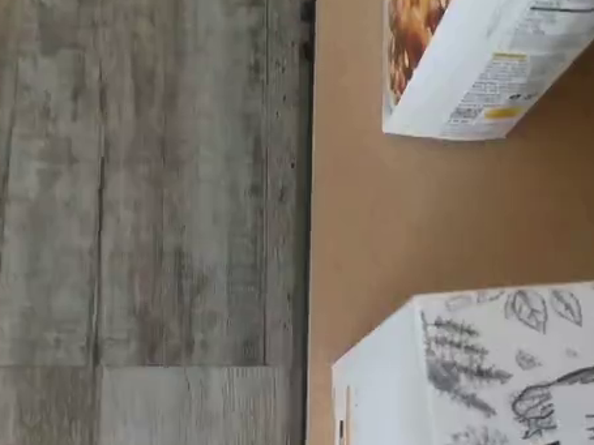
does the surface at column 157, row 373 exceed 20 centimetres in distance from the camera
Yes.
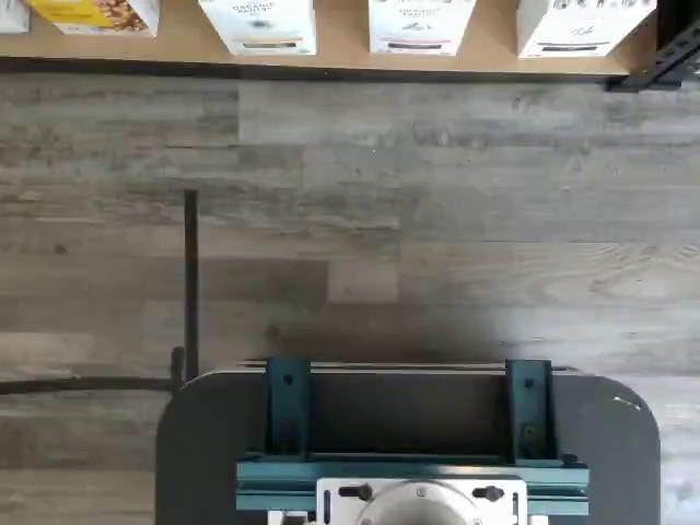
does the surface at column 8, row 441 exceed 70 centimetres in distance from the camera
Yes.
